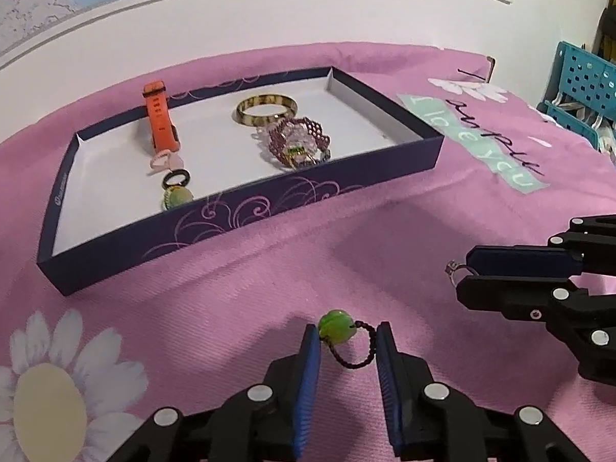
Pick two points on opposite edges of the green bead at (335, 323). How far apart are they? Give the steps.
Actual span ≈ 1.4 cm
Opposite edges: (331, 310), (341, 343)
Span in the image = √((341 − 331)² + (343 − 310)²) = 34 px
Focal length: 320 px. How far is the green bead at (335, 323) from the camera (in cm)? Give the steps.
Distance = focal length × actual span / span in the image = 320 × 1.4 / 34 = 13.2 cm
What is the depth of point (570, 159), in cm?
31.4
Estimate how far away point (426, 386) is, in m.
0.080
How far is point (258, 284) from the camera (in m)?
0.160
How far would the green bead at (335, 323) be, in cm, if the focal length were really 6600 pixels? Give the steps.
Distance = focal length × actual span / span in the image = 6600 × 1.4 / 34 = 271.8 cm
